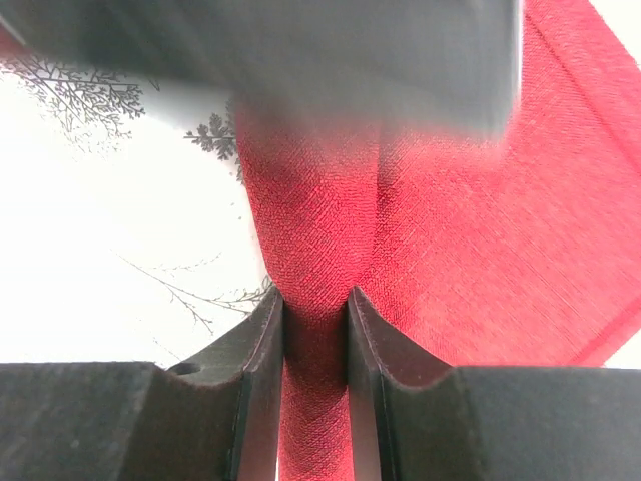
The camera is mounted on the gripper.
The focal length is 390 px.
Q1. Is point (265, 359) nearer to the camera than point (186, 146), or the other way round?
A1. Point (265, 359)

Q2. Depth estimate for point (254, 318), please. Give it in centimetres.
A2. Approx. 10.8 centimeters

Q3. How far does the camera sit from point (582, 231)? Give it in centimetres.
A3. Approx. 16.2 centimeters

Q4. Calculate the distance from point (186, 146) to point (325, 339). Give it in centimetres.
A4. Approx. 8.3 centimeters

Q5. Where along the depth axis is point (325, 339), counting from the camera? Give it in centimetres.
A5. Approx. 13.4 centimeters

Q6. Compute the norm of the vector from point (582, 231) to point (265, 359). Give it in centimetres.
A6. Approx. 14.7 centimeters

